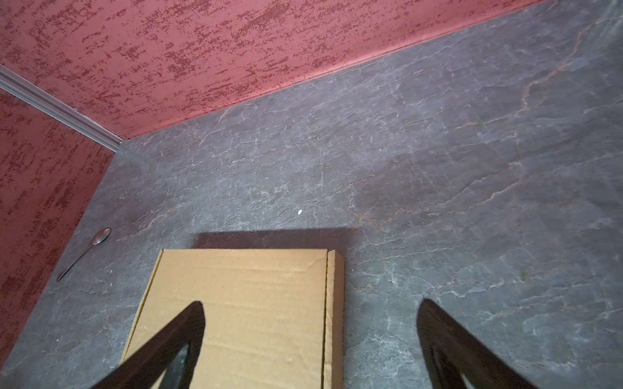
1. Distance from the jaw tips to the box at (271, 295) along the approach axis?
around 10.7 centimeters
2. To center the gripper on the box, go left or right?
left
